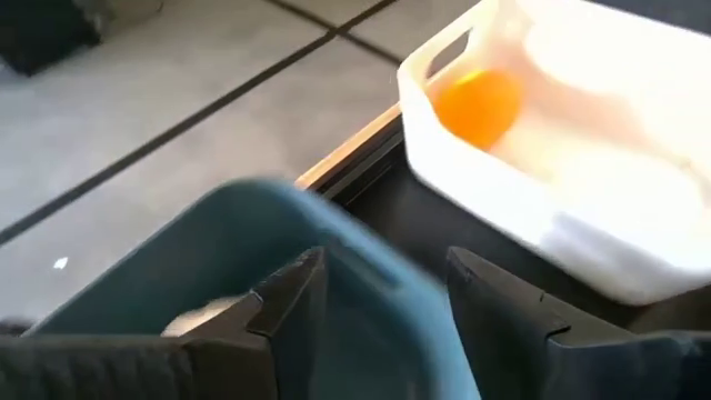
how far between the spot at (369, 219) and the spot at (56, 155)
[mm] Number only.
1879

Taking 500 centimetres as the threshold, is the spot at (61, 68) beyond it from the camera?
no

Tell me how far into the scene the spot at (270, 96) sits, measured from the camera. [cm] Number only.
168.2

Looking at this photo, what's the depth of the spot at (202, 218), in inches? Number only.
6.9

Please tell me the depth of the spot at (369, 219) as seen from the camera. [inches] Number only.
9.7

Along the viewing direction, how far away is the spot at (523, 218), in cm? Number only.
21.1

